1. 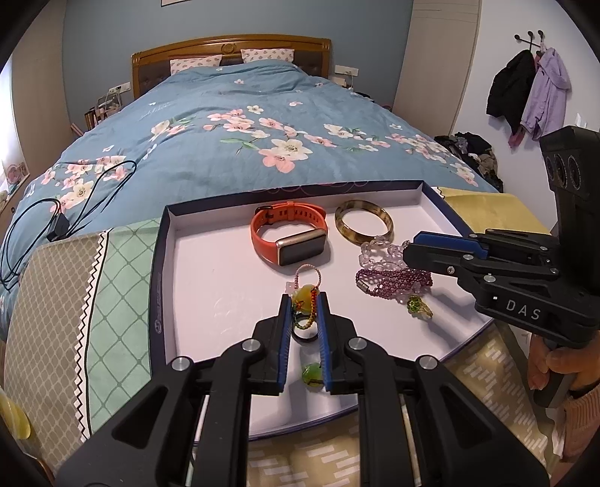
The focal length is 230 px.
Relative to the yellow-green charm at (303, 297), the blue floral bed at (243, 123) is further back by 17 inches.
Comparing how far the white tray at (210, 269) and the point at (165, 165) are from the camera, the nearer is the white tray at (210, 269).
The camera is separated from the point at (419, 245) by 6 inches.
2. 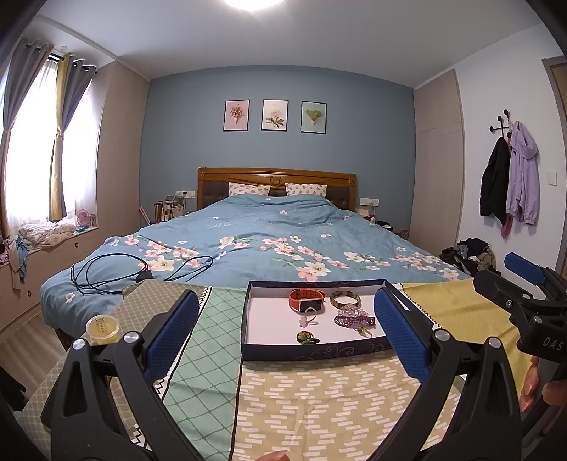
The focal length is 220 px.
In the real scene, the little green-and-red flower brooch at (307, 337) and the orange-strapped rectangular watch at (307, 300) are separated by 3 inches, point to point.
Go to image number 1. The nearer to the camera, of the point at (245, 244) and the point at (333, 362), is the point at (333, 362).
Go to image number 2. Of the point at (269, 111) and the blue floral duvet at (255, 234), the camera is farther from the point at (269, 111).
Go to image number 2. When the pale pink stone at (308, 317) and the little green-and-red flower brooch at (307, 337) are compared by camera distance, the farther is the pale pink stone.
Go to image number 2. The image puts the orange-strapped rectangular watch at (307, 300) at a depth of 14 inches.
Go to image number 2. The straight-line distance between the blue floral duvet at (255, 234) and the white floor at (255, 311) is 27 inches.
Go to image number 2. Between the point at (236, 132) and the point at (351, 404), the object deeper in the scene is the point at (236, 132).
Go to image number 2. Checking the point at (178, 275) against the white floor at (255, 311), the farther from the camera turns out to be the point at (178, 275).
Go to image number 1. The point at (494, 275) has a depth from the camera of 3 inches.
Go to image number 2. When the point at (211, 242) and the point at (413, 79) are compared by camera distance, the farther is the point at (413, 79).
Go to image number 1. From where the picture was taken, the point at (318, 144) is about 21 inches away.
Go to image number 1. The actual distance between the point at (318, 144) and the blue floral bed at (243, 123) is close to 8 inches.
